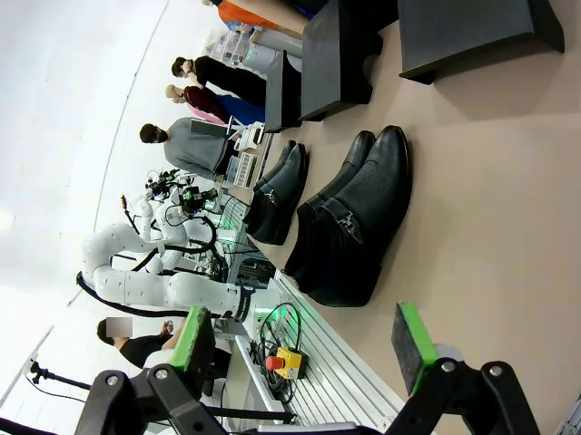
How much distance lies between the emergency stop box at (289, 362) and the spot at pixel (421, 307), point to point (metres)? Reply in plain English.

Just about 0.57 meters.

